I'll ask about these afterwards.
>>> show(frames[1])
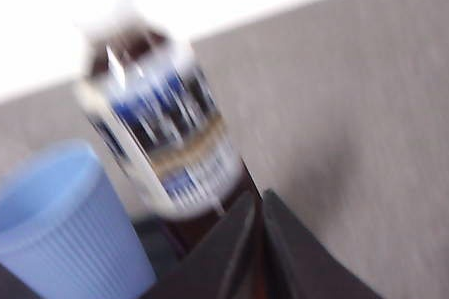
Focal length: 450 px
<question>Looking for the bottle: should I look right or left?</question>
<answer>Left.</answer>
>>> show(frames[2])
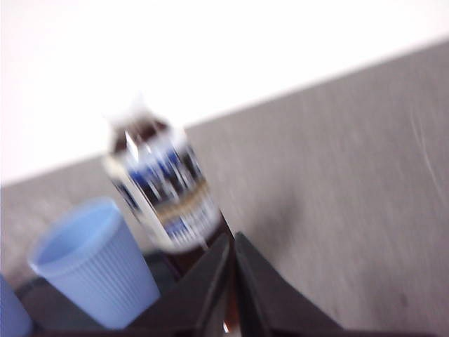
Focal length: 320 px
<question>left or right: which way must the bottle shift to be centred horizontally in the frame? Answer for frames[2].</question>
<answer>Right.</answer>
